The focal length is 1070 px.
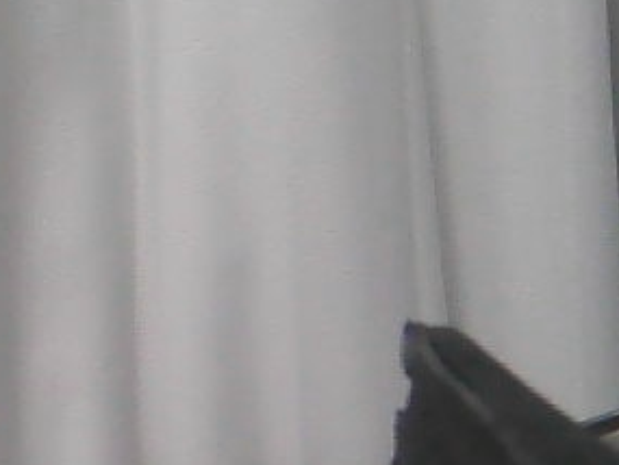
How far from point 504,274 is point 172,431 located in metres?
0.233

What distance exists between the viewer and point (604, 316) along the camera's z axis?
71.1 cm

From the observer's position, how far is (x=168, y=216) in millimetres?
665

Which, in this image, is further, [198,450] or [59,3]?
[198,450]

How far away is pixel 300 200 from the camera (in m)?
0.657

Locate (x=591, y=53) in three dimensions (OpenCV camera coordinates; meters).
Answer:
(0.171, -0.110, 0.675)

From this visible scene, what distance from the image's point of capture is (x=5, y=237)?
2.089 feet

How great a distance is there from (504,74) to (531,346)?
0.175m

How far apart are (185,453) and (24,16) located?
290mm

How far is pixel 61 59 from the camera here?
64.3 cm

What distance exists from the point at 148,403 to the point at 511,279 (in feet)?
0.800

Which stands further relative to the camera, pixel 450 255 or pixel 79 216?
pixel 450 255

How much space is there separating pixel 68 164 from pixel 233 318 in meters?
0.142

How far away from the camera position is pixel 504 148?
68.7cm

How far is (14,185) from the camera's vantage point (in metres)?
0.635

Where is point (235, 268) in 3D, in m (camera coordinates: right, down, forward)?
(-0.046, 0.022, 0.671)

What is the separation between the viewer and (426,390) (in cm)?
10.5

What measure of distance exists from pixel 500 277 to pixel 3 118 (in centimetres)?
32.8

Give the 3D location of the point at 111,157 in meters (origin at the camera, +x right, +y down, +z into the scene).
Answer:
(-0.124, -0.047, 0.663)

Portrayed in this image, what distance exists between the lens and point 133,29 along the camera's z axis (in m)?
0.653
